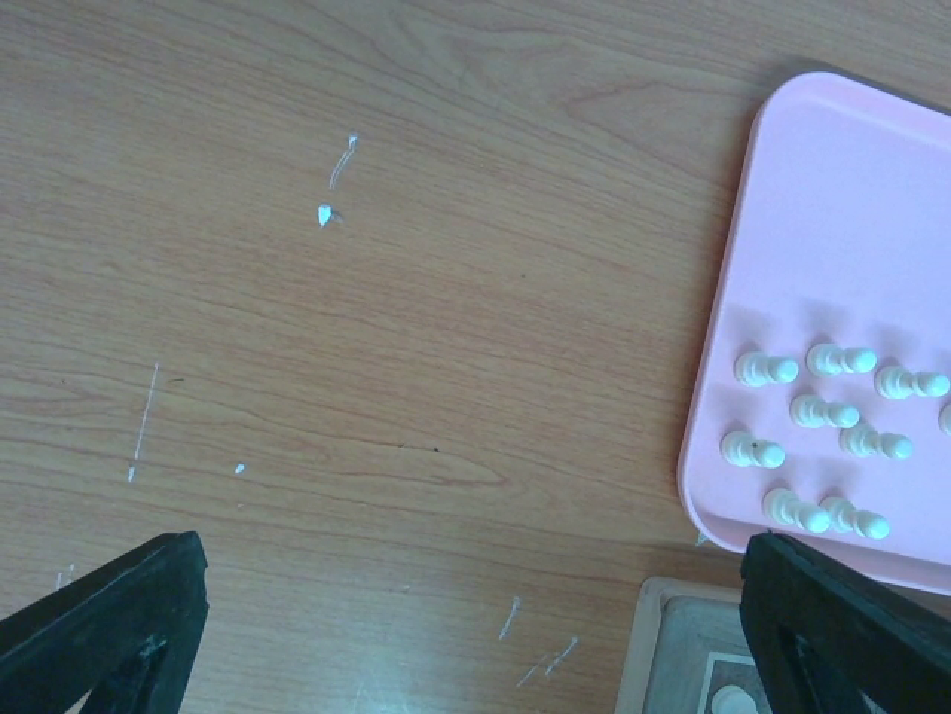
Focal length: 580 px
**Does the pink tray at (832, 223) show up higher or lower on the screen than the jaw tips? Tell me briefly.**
In the photo, the pink tray at (832, 223) appears higher than the jaw tips.

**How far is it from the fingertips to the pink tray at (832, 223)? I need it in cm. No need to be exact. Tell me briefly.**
About 27 centimeters from the pink tray at (832, 223).

